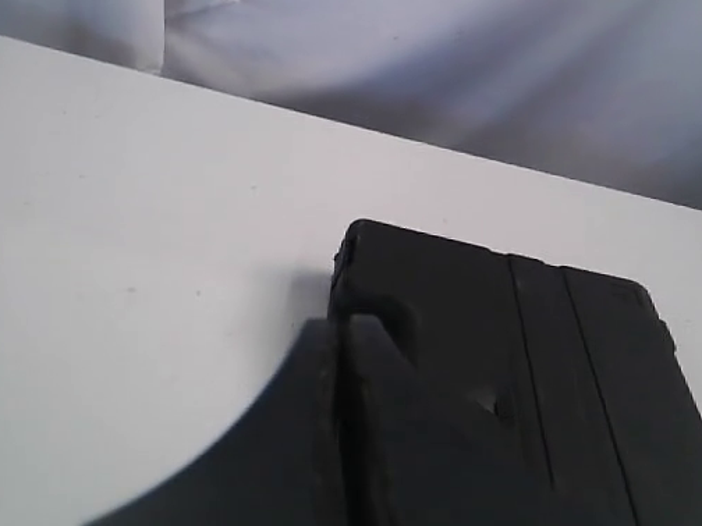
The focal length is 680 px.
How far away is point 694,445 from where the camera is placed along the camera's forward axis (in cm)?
37.3

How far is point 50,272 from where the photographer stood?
1.451 ft

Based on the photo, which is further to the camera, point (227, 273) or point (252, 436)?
point (227, 273)

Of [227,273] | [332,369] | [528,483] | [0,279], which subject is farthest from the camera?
[227,273]

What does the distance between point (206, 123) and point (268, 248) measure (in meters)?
0.181

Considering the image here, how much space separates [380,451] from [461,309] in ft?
1.124

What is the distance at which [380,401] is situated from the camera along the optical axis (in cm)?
8.8

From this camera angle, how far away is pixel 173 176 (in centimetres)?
55.0

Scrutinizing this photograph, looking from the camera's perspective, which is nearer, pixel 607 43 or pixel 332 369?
pixel 332 369

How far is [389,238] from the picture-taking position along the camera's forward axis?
452 mm

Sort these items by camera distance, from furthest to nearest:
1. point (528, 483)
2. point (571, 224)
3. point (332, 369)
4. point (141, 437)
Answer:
point (571, 224) > point (141, 437) > point (332, 369) > point (528, 483)

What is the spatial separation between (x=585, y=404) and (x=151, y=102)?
46.0cm

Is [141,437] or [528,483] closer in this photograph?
[528,483]

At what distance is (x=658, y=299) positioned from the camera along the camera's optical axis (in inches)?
22.11

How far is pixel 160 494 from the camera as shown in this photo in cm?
6.6

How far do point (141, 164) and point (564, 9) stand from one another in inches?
20.90

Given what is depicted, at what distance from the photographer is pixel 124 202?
1.676 feet

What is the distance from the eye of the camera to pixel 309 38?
857mm

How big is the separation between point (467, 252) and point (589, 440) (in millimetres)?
145

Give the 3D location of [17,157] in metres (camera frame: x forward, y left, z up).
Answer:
(0.525, 0.258, 0.082)

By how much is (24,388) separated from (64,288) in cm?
7.9

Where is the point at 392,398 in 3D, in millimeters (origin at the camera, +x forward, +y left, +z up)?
(89, -5, -17)

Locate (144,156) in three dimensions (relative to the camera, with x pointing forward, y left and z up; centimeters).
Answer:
(56.1, 17.2, 8.8)
